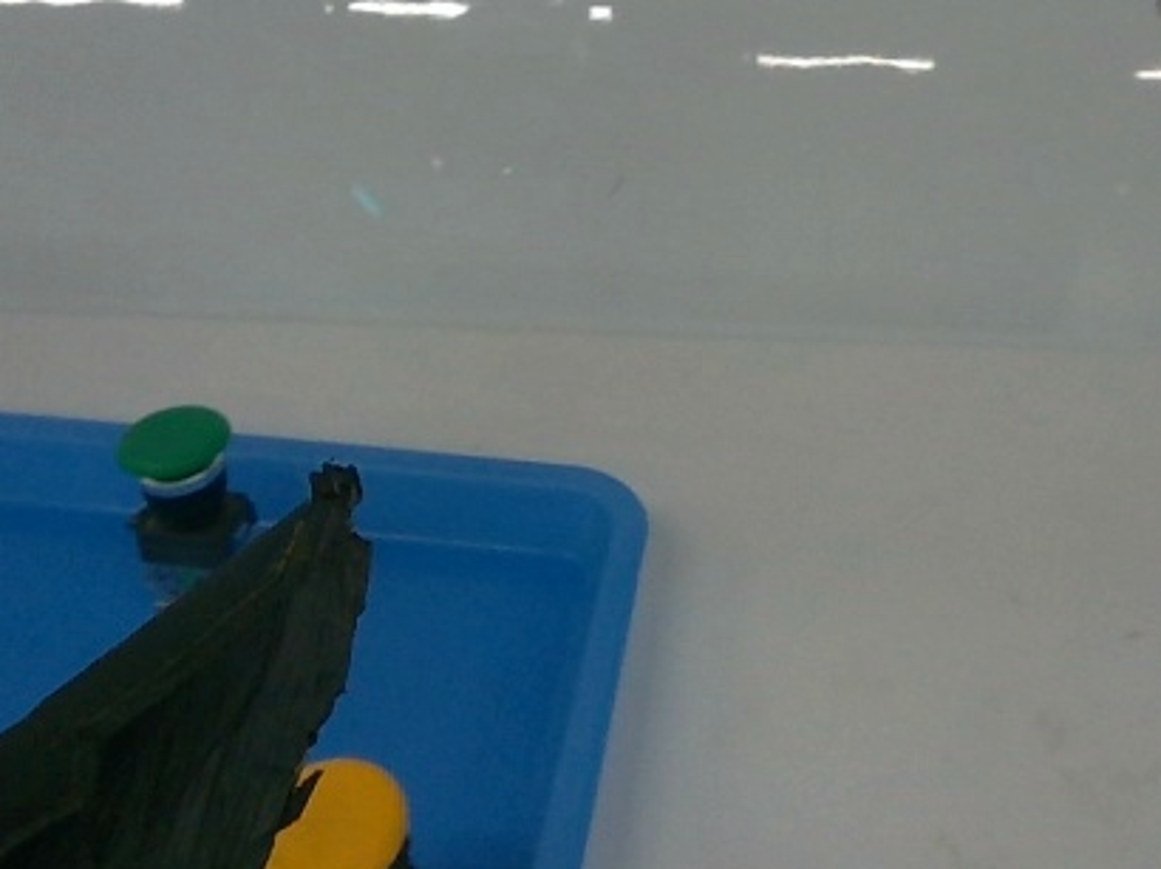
Q1. I'm wondering whether the green button at column 176, row 442 is less wide than 2 cm.
A1. no

Q2. Please report the distance between the lens and the green button at column 176, row 442.
A2. Its depth is about 40.5 cm.

Q3. Straight-line distance, the yellow button at column 327, row 859 to the green button at column 176, row 442?
A3. 18.0 cm or so.

Q4. How much distance separates the camera from the yellow button at column 327, row 859?
A4. Approximately 27.8 cm.

